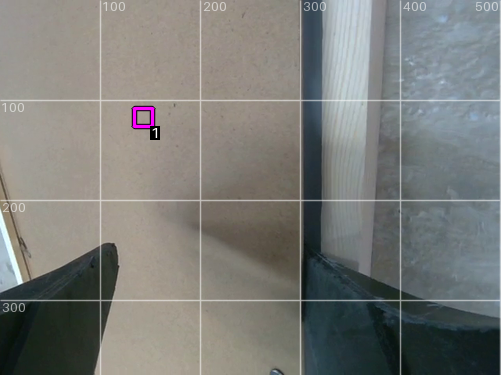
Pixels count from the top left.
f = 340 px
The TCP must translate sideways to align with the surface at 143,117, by 3 cm to the left.
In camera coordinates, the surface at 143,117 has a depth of 19 cm.
